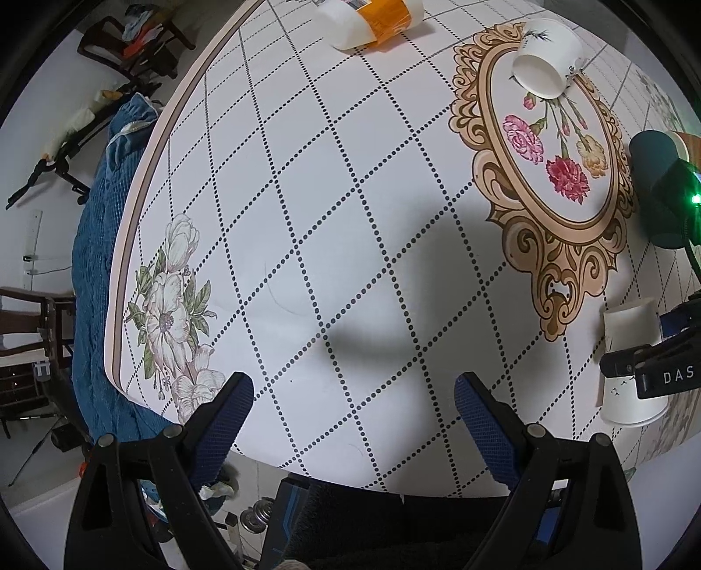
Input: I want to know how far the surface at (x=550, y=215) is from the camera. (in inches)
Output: The surface at (x=550, y=215) sits about 6.3in away.
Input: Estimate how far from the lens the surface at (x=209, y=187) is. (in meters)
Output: It's 0.203m away.
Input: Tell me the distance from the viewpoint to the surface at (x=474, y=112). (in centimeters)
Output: Around 16.8cm.
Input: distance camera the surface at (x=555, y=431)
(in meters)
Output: The surface at (x=555, y=431) sits about 0.155m away.
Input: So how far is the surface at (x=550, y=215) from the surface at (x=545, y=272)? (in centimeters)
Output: Straight line: 4.6cm.
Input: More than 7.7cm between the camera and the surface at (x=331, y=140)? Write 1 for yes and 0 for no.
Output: 1
